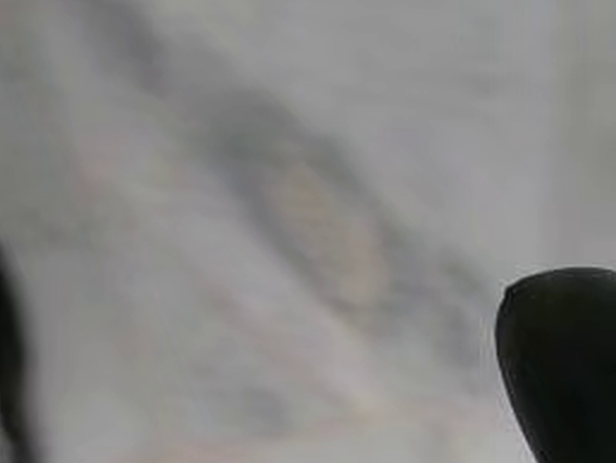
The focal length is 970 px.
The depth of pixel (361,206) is 0.637 m.
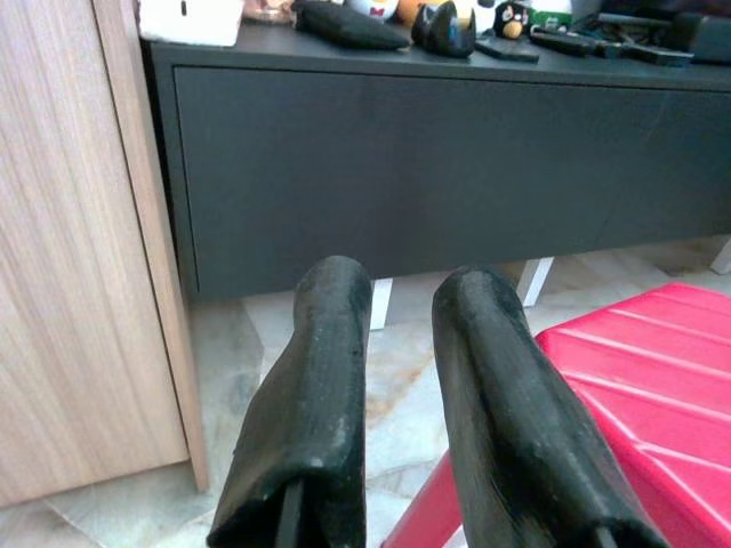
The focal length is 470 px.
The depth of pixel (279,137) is 0.562 m.
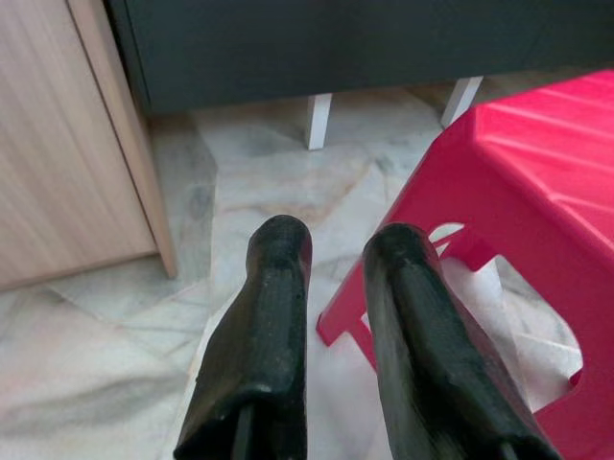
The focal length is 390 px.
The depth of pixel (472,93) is 0.962 m.
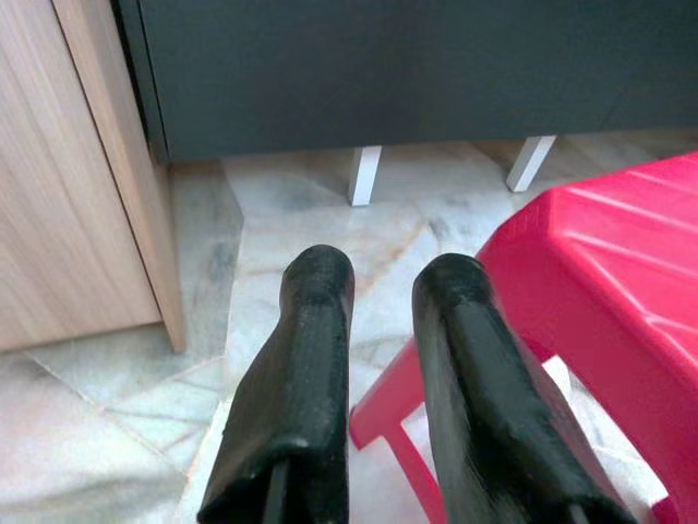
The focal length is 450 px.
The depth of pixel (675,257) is 0.280 m.
